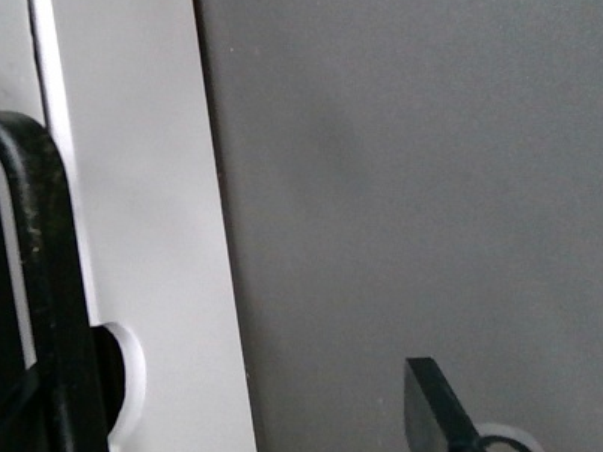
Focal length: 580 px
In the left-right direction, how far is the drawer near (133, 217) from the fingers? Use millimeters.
Left 39 mm
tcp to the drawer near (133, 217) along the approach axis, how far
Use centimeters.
4.5 cm
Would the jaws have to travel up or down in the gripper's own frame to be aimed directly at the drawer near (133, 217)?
Up
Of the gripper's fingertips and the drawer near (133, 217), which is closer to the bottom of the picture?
The gripper's fingertips
